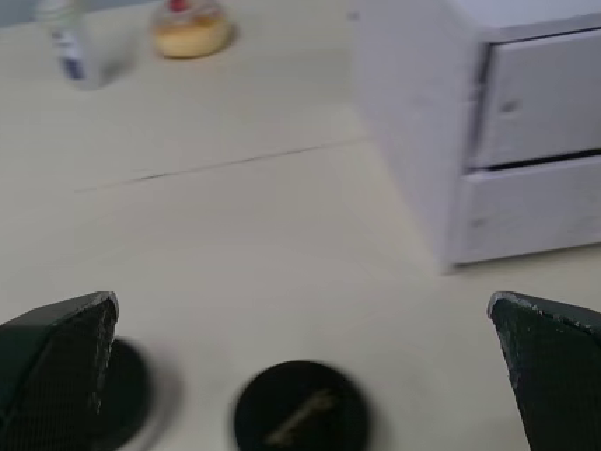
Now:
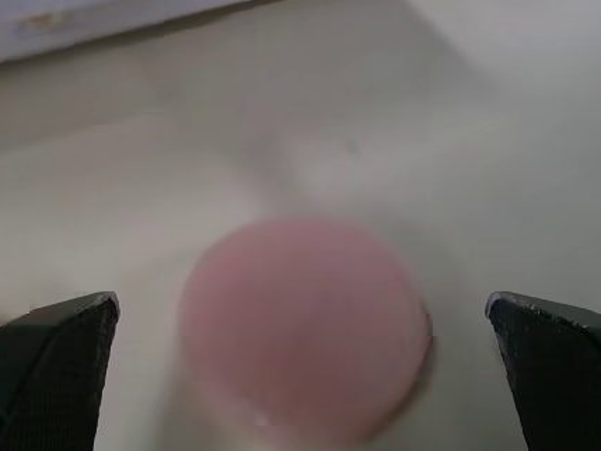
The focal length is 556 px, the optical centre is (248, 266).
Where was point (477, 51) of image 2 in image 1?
out of view
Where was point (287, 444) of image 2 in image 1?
out of view
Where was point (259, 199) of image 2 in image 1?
out of view
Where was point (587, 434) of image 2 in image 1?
on the gripper
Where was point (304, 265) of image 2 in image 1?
out of view
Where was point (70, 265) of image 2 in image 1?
out of view
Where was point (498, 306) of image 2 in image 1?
on the gripper
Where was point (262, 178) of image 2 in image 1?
out of view
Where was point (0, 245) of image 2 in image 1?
out of view
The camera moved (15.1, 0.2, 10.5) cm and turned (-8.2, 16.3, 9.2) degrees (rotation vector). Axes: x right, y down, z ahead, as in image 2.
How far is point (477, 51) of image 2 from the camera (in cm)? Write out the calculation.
Match in image 1: out of view, so can't triangulate
Depth ≈ 19.4 cm
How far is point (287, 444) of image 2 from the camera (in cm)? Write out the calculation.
Match in image 1: out of view, so can't triangulate
Depth ≈ 11.4 cm
